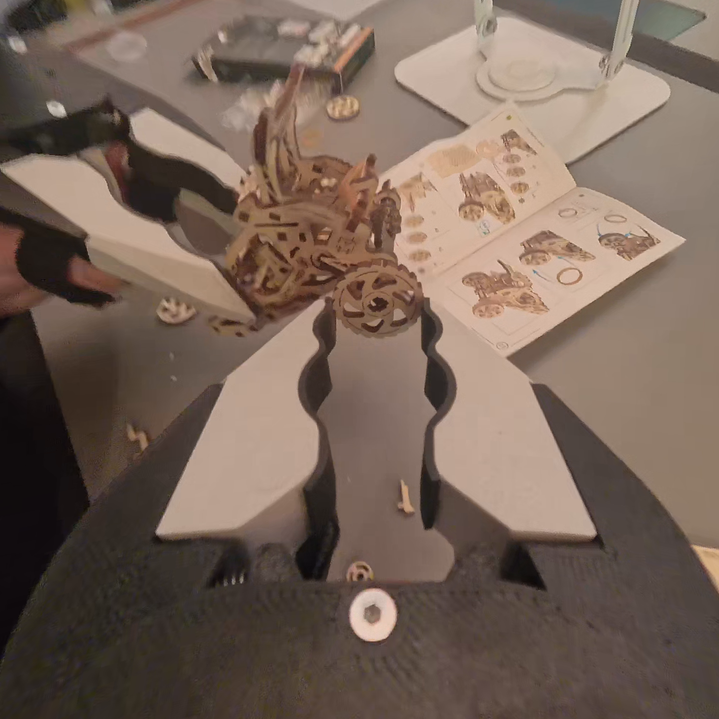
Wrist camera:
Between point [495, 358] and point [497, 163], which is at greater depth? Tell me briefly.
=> Point [497, 163] sits farther back.
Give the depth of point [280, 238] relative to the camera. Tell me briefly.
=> Depth: 14.7 centimeters.
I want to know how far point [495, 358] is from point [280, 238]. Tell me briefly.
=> About 9.1 centimeters apart.
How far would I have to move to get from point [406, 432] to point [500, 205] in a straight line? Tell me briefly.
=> ~18.1 centimeters
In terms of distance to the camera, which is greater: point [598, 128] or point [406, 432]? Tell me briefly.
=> Point [598, 128], by depth.
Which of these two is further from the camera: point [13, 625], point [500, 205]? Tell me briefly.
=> Looks like point [500, 205].
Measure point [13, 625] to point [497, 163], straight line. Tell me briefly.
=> Around 38.9 centimeters.
